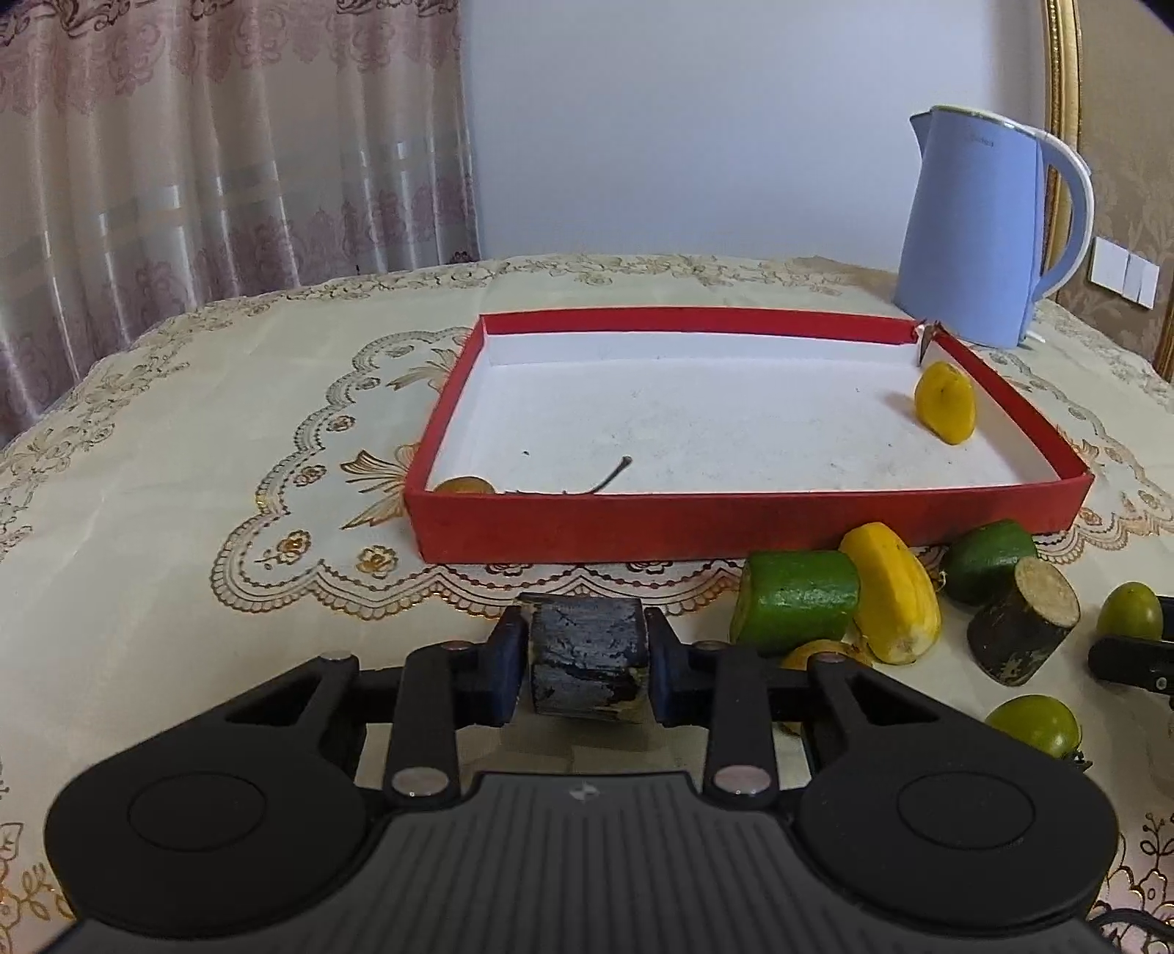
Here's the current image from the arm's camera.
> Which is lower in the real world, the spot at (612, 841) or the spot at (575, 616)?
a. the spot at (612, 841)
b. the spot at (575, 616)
b. the spot at (575, 616)
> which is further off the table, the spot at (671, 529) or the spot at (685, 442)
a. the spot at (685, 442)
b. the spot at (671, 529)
b. the spot at (671, 529)
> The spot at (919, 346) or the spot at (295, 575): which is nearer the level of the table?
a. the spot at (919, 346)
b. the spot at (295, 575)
b. the spot at (295, 575)
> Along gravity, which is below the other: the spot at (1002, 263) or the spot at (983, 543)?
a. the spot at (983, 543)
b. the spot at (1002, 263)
a. the spot at (983, 543)
